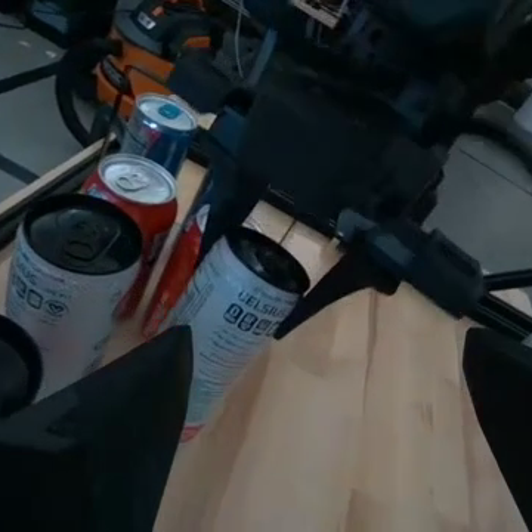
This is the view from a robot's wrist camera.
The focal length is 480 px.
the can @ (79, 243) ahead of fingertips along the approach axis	0.12 m
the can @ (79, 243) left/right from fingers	0.11 m to the left
